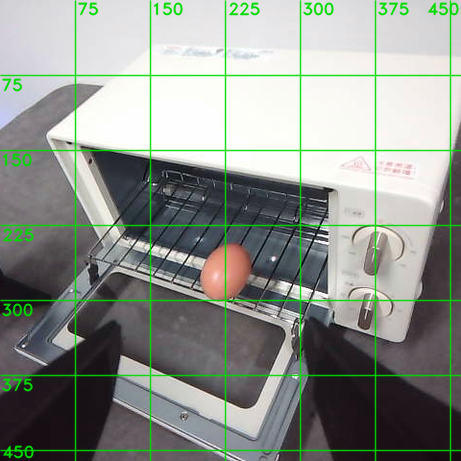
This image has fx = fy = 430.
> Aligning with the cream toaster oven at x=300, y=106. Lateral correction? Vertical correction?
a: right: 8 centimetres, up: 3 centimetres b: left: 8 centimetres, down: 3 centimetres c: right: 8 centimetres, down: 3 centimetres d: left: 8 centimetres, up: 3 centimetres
a
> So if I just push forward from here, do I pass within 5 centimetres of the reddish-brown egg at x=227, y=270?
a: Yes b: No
b
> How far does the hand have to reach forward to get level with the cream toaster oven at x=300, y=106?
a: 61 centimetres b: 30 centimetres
b
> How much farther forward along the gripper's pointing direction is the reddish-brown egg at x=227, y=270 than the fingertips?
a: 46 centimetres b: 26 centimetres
b
